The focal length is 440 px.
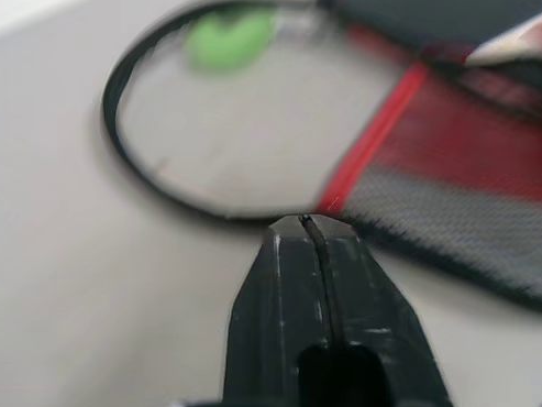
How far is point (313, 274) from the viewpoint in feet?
0.226

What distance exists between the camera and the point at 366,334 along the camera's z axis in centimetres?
6.1

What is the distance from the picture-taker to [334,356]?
0.060 m

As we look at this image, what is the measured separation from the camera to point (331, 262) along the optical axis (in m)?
0.072

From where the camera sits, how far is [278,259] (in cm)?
7.2

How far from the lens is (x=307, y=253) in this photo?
7.3cm

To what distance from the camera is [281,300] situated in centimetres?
6.4

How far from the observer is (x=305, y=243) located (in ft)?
0.250
